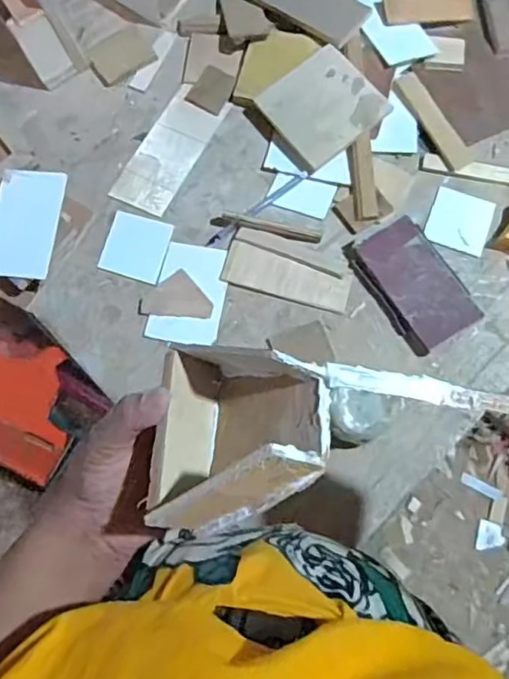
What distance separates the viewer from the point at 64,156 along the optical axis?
677mm

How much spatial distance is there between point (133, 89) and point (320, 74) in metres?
0.227

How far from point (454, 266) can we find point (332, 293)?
0.137m

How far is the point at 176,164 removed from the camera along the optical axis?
0.657 meters

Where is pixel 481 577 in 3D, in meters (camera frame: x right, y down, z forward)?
(0.460, 0.477, 1.155)

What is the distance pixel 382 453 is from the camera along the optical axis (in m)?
0.569

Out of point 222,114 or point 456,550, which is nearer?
point 222,114

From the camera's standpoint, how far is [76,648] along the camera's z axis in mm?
288

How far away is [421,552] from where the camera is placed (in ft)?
3.900

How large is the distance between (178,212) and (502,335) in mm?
380

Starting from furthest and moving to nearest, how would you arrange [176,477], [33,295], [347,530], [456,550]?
[456,550] > [33,295] > [347,530] > [176,477]

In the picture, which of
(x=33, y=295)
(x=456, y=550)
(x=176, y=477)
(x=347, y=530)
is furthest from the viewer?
(x=456, y=550)

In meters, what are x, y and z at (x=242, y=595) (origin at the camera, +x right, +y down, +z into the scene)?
(-0.006, 0.153, 0.354)

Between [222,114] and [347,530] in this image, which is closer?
[347,530]

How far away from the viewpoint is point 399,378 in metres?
0.281

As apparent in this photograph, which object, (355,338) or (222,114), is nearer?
(355,338)

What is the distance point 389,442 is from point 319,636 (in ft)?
0.984

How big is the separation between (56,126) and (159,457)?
1.734 ft

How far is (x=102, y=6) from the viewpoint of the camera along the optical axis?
0.716 meters

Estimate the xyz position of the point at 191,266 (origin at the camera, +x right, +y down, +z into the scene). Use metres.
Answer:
(-0.069, -0.081, 0.628)

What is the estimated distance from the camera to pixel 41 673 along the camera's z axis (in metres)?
0.277

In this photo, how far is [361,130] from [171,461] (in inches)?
18.37

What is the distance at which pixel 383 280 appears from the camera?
1.942 feet
